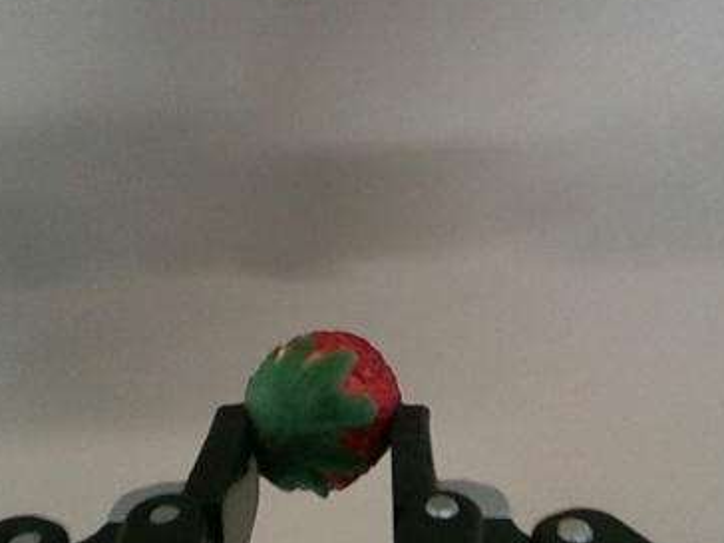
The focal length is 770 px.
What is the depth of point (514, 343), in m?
0.253
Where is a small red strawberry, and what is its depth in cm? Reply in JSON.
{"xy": [323, 410], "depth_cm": 14.8}
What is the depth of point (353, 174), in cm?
22.7
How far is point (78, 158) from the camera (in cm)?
23.2
